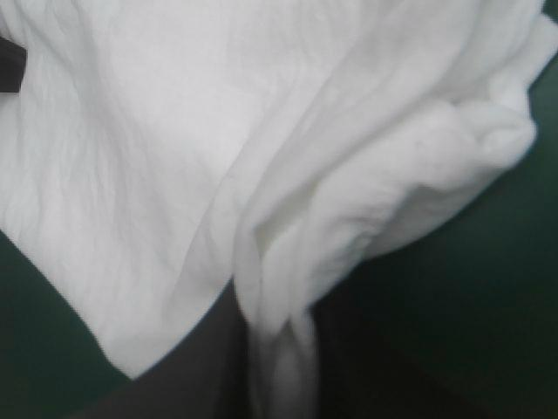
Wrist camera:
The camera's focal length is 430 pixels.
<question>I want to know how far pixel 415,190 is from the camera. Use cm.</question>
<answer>9.5 centimetres</answer>
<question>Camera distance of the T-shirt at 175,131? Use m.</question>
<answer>0.141 metres</answer>
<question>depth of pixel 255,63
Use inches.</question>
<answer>5.2 inches</answer>
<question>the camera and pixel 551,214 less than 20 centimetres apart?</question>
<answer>yes</answer>
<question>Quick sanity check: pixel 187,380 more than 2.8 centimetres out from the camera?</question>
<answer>yes</answer>
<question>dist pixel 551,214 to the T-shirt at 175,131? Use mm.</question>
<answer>107 millimetres</answer>
